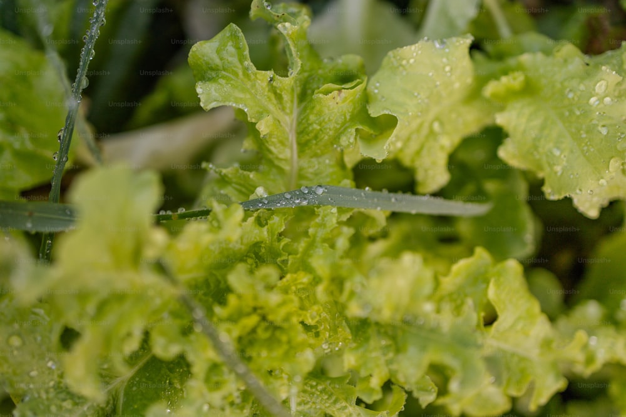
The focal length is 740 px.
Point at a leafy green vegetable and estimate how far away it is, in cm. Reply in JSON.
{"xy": [428, 106], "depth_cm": 32.2}
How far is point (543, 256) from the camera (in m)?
0.422
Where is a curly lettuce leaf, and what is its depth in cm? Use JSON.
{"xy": [102, 270], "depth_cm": 20.9}
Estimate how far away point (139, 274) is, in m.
0.215
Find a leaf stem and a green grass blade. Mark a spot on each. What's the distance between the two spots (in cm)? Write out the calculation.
Leaf stem: at (293, 144), depth ≈ 31.0 cm
Green grass blade: at (368, 202), depth ≈ 28.6 cm
Difference in the image plane ≈ 3.8 cm
Depth difference = 31.0 - 28.6 = 2.4 cm
Total distance = √(difference in the image plane² + depth difference²) = √(3.8² + 2.4²) = 4.5 cm
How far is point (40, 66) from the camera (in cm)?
35.5
